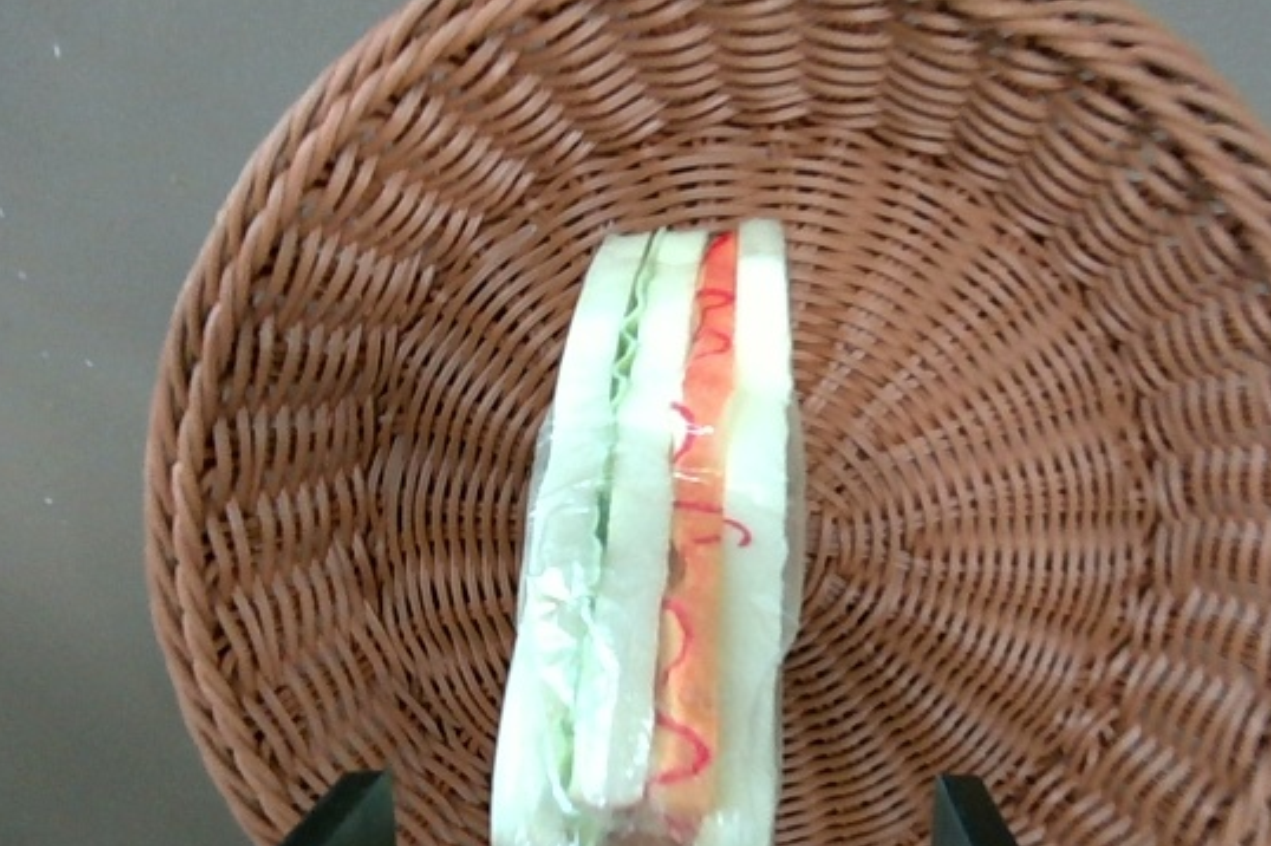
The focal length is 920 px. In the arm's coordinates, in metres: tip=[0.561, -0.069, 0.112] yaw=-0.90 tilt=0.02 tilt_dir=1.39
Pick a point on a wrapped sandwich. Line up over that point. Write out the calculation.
Wrapped sandwich: pixel (657, 601)
Where the gripper would land: (670, 787)
Gap right in the image: about -0.002 m
Gap up in the image: about 0.032 m
Image right, in the arm's axes = (cos(yaw), sin(yaw)) = (cos(-0.90), sin(-0.90)) = (0.622, -0.783)
Image up, in the arm's axes = (-sin(yaw), cos(yaw)) = (0.783, 0.622)
Move = gap right * image right + gap up * image up = -0.002 * (0.622, -0.783) + 0.032 * (0.783, 0.622) = (0.024, 0.021) m
Goal = tip + move = (0.561, -0.069) + (0.024, 0.021) = (0.585, -0.048) m
Length of the move = sqrt(0.024^2 + 0.021^2) = 0.032 m
Lined up before the move (within 0.02 m)? 0.032 >= 0.02, so no
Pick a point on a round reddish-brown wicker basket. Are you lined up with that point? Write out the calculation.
Round reddish-brown wicker basket: pixel (1113, 386)
Where the gripper would land: (670, 787)
Gap right in the image: about 0.115 m
Gap up in the image: about 0.067 m
Image right, in the arm's axes = (cos(yaw), sin(yaw)) = (cos(-0.90), sin(-0.90)) = (0.622, -0.783)
Image up, in the arm's axes = (-sin(yaw), cos(yaw)) = (0.783, 0.622)
Move = gap right * image right + gap up * image up = 0.115 * (0.622, -0.783) + 0.067 * (0.783, 0.622) = (0.124, -0.048) m
Goal = tip + move = (0.561, -0.069) + (0.124, -0.048) = (0.685, -0.117) m
Length of the move = sqrt(0.124^2 + (-0.048)^2) = 0.133 m
Lined up (within 0.02 m)? 0.133 >= 0.02, so no
